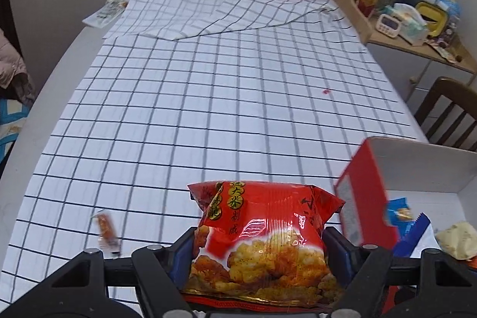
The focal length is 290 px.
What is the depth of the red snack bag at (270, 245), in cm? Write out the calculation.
True span ≈ 5.6 cm
Opposite edges: (194, 243), (324, 248)
Apparent span = √((324 − 194)² + (248 − 243)²) = 130 px
Depth = focal length × true span / apparent span = 290 × 5.6 / 130 = 12.5 cm
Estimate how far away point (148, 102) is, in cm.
45.1
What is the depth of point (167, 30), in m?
0.583
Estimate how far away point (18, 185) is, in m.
0.305
